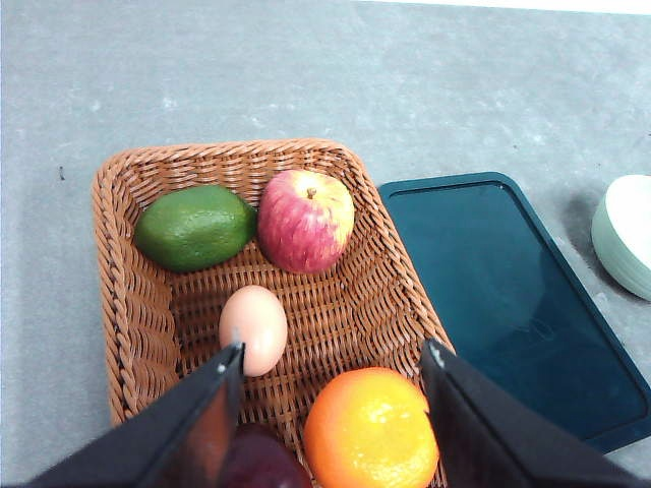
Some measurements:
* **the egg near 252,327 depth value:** 11.3 inches
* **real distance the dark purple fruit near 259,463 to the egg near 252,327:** 3.2 inches
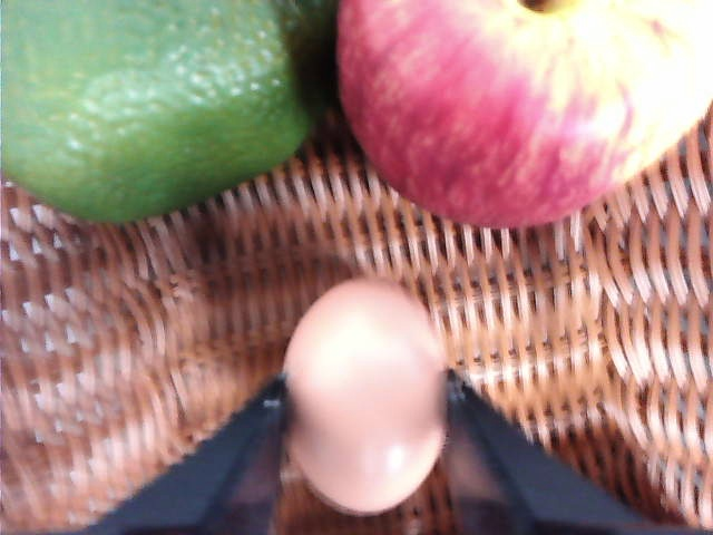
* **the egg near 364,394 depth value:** 4.2 inches
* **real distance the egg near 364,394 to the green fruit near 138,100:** 2.8 inches
